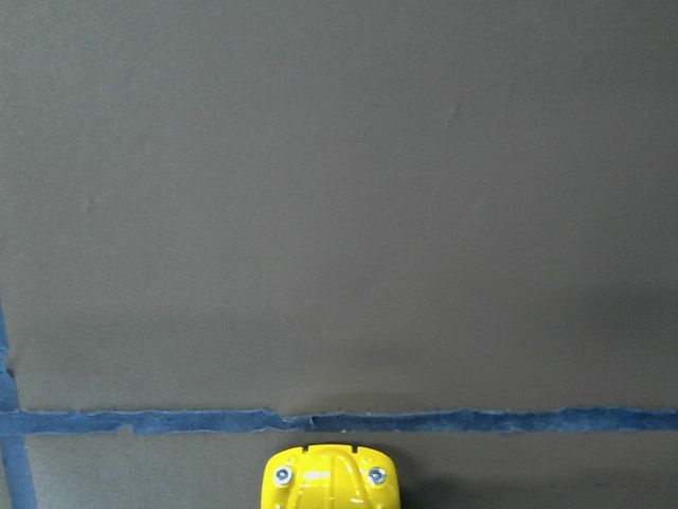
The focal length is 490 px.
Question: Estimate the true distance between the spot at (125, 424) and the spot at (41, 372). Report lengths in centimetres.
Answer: ~3.6 centimetres.

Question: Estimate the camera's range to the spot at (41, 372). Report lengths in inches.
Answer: ~7.1 inches.

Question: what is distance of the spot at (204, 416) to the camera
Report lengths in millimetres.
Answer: ~183 millimetres.

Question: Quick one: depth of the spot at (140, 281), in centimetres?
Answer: ~17.4 centimetres.

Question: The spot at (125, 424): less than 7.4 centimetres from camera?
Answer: Nope.

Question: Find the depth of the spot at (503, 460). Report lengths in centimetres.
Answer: ~18.4 centimetres.

